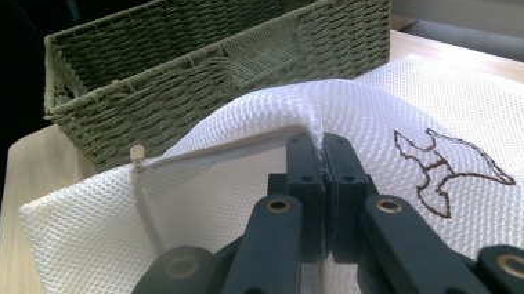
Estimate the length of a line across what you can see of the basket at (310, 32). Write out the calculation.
Physical size ≈ 37.3 cm
Edges: (46, 113), (389, 2)
Size in the image = √((389 - 46)² + (113 - 2)²) = 361 px
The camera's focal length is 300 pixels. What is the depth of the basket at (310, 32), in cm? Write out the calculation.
Distance = focal length × physical size / size in the image = 300 × 37.3 / 361 = 31.0 cm
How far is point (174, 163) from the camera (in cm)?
15.9
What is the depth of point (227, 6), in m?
0.513
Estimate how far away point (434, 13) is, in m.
1.523
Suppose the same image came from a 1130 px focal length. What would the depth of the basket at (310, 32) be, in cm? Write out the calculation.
Distance = focal length × physical size / size in the image = 1130 × 37.3 / 361 = 116.8 cm
